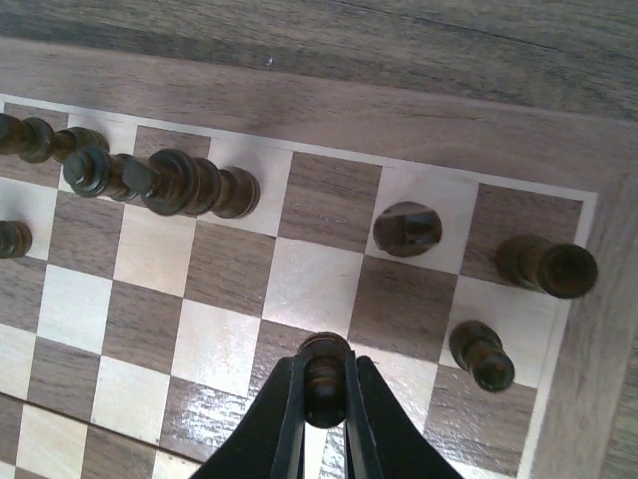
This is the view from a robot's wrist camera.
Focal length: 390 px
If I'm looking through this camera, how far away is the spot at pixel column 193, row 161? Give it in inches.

3.7

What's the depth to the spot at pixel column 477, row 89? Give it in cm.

14.4

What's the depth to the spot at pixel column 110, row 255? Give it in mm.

148

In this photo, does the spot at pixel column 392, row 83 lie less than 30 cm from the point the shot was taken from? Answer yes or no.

yes

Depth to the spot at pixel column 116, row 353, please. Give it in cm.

14.9

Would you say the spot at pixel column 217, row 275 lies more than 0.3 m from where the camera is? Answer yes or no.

no

